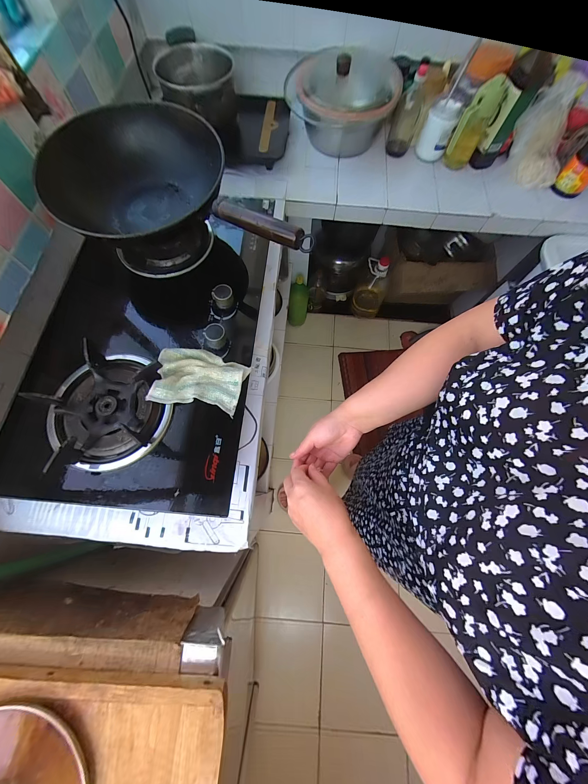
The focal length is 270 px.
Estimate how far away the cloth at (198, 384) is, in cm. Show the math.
Endpoints: (158, 357), (248, 376)
Actual size ≈ 16.8 cm
Apparent size = √((248 - 158)² + (376 - 357)²) = 92 px
Distance from the camera = focal length × actual size / apparent size = 270 × 16.8 / 92 = 49.3 cm
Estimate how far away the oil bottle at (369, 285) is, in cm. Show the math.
Endpoints: (382, 256), (365, 318)
Actual size ≈ 32.8 cm
Apparent size = √((382 - 365)² + (318 - 256)²) = 64 px
Distance from the camera = focal length × actual size / apparent size = 270 × 32.8 / 64 = 138.4 cm
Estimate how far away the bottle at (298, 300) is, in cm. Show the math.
Endpoints: (301, 275), (295, 327)
Actual size ≈ 26.1 cm
Apparent size = √((301 - 295)² + (327 - 275)²) = 52 px
Distance from the camera = focal length × actual size / apparent size = 270 × 26.1 / 52 = 135.5 cm
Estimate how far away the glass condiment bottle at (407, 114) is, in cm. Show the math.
Endpoints: (423, 58), (394, 158)
Actual size ≈ 30.8 cm
Apparent size = √((423 - 394)² + (158 - 58)²) = 104 px
Distance from the camera = focal length × actual size / apparent size = 270 × 30.8 / 104 = 80.0 cm
